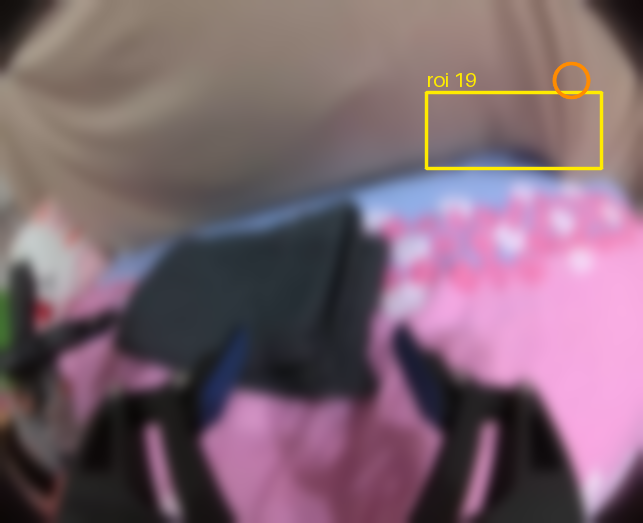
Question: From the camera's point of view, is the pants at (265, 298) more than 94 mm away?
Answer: Yes.

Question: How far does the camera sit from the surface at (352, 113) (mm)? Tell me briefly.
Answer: 225 mm or so.

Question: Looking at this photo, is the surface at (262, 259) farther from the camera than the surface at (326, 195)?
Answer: No.

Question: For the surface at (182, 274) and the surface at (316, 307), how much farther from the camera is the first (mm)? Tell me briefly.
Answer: Roughly 118 mm.

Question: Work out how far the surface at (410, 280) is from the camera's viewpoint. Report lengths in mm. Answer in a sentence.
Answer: It's 209 mm away.

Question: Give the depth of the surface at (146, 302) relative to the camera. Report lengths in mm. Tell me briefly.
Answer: About 251 mm from the camera.

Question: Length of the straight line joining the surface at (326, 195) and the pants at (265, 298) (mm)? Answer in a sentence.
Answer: It's about 210 mm.

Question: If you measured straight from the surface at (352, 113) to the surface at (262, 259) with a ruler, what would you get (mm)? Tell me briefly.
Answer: 175 mm or so.

